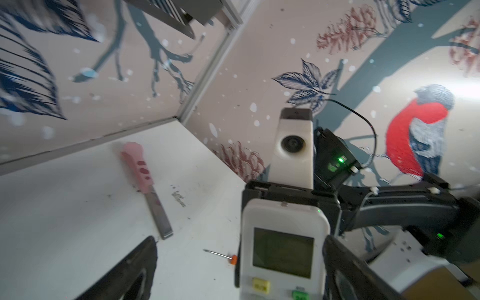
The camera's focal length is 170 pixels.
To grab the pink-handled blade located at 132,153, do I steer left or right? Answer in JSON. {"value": "left"}
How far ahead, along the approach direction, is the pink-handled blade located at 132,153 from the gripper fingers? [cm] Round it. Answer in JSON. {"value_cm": 30}
